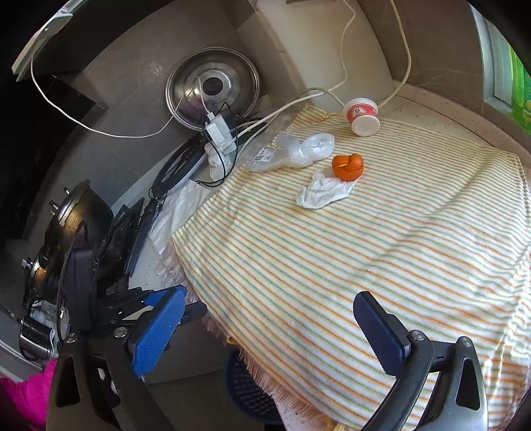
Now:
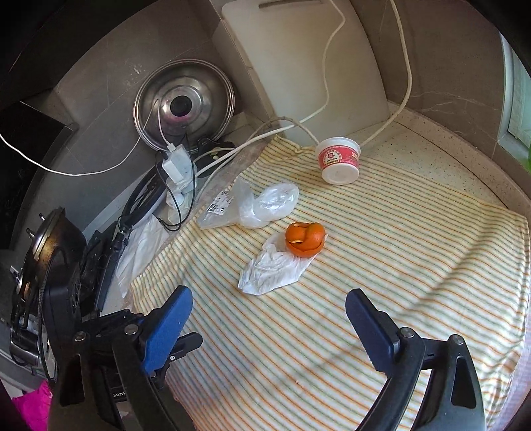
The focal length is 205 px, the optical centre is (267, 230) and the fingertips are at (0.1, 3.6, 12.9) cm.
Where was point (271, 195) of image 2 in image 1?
[313, 141]
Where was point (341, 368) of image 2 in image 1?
[404, 252]
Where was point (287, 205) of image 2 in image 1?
[328, 147]
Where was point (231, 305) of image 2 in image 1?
[290, 224]
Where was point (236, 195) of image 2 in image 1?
[281, 145]
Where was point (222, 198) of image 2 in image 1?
[265, 151]
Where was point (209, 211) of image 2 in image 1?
[256, 160]
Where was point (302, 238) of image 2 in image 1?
[347, 163]
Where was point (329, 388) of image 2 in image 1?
[399, 270]
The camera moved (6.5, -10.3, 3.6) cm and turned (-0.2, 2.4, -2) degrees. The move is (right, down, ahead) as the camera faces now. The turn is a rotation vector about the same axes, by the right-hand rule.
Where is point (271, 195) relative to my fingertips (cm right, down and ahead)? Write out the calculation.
In image 1: (313, 141)
Lens distortion: too large to triangulate
Depth by eye ≈ 29.4 cm
Right of the camera = (x − centre x) × depth / focal length = (271 − 267) × 29.4 / 205 = 0.6 cm
Down from the camera = (y − centre y) × depth / focal length = (195 − 230) × 29.4 / 205 = -5.0 cm
Offset = (right, down, depth) − fingertips = (0.6, -5.0, 29.4) − (0.1, 3.6, 12.9) = (0.5, -8.6, 16.5) cm
Would the fingertips close on that exact spot? no
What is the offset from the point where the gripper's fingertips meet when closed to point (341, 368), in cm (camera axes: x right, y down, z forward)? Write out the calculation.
In image 1: (404, 252)
Lens distortion: too large to triangulate
Depth by eye ≈ 15.2 cm
Right of the camera ≈ 7.0 cm
Down from the camera ≈ 13.1 cm
Offset = (right, down, depth) − fingertips = (7.0, 13.1, 15.2) − (0.1, 3.6, 12.9) = (6.9, 9.5, 2.3) cm
Would the fingertips close on that exact spot? no
